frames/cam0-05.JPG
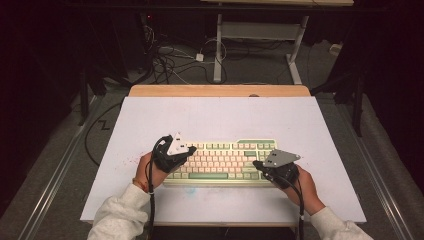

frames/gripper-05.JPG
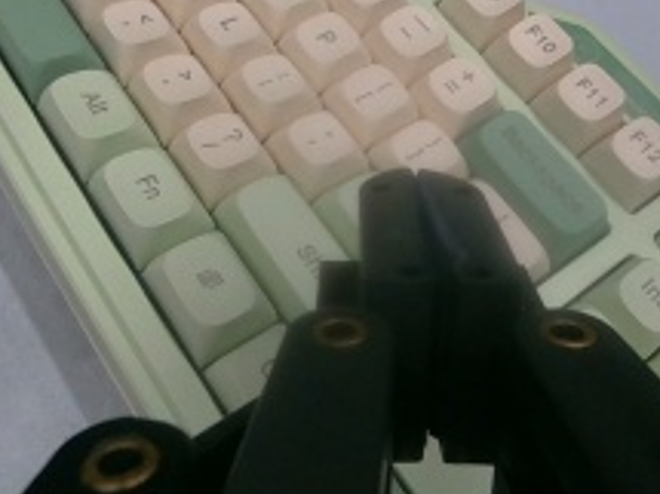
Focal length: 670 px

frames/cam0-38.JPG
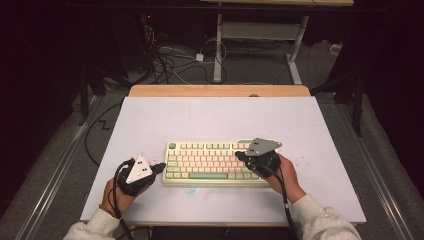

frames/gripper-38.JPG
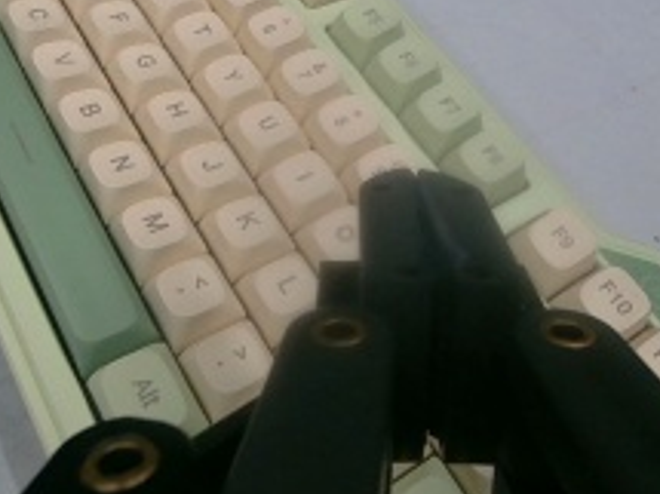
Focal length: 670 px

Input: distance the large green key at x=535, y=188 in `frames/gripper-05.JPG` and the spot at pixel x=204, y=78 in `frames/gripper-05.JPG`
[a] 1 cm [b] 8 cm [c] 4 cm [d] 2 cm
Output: b
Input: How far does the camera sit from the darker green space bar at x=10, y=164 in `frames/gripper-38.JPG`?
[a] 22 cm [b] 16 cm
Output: b
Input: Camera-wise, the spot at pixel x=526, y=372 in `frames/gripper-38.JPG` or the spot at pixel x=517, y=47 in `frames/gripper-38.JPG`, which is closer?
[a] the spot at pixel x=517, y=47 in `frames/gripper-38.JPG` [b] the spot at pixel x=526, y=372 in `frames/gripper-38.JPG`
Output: b
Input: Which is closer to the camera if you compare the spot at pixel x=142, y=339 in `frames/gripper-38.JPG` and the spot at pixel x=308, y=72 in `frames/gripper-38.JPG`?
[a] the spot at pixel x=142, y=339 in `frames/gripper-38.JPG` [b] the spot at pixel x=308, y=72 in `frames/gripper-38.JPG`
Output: a
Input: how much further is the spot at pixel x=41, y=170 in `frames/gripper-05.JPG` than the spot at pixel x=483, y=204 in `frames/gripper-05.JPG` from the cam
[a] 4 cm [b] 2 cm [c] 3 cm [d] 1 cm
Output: a
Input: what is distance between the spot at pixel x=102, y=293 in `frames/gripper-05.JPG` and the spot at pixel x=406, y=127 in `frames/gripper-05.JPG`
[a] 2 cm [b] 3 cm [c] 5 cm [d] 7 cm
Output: d
